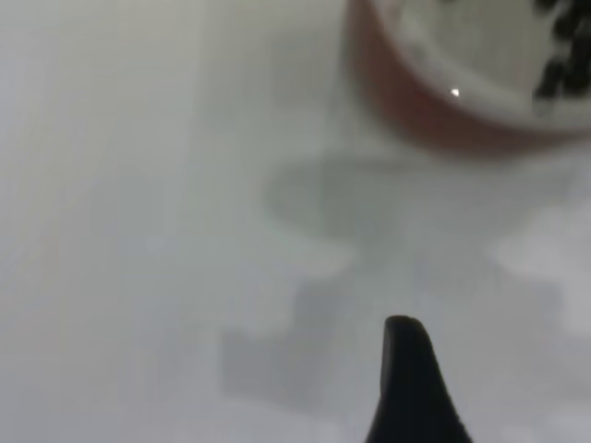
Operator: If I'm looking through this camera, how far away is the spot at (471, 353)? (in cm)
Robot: Looks like 22.6 centimeters.
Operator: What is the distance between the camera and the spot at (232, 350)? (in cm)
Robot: Depth: 23.6 centimeters.
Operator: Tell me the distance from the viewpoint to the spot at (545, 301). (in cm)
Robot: That's 22.1 centimeters.
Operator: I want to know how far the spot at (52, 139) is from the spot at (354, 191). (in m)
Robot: About 0.131 meters apart.
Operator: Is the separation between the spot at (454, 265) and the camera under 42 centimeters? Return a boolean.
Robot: True
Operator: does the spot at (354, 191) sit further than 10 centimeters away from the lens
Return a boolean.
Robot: True
